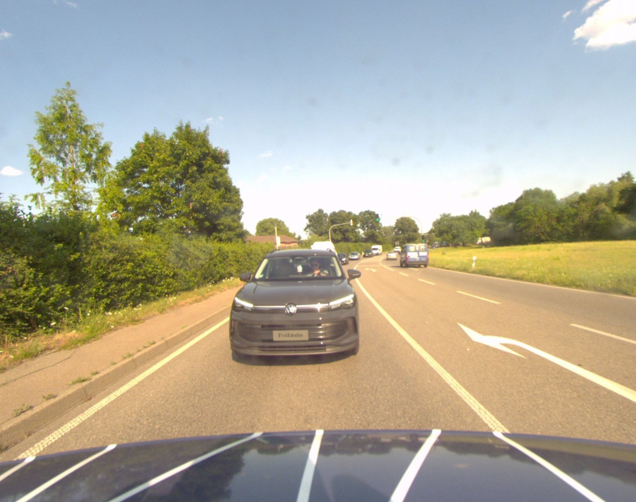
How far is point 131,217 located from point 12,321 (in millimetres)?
17778

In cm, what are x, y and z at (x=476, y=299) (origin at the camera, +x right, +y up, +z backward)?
(503, -155, -1090)

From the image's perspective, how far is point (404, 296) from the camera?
1246 centimetres

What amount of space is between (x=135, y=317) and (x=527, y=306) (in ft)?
33.7

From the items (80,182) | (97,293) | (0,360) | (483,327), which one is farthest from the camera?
(80,182)

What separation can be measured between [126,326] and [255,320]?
456cm

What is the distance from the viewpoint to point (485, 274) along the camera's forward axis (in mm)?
19630

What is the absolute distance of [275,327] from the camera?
170 inches

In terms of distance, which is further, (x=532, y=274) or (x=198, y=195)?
(x=198, y=195)

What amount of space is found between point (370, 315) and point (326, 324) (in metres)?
4.87

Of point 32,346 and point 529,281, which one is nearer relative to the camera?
point 32,346

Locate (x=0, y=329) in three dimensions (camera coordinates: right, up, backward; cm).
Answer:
(-539, -134, -588)

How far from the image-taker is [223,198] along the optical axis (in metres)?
22.9

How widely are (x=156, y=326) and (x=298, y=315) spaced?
16.5ft

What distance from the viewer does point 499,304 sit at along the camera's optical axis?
991cm

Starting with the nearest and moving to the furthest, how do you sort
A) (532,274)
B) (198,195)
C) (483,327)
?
1. (483,327)
2. (532,274)
3. (198,195)

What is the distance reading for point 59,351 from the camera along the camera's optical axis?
5713mm

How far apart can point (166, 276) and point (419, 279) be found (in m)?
13.0

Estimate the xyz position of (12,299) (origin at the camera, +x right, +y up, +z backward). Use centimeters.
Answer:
(-507, -82, -576)

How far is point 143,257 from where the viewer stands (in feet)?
30.6

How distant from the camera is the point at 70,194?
13826mm

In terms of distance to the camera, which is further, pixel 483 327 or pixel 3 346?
pixel 483 327

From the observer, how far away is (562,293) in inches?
459
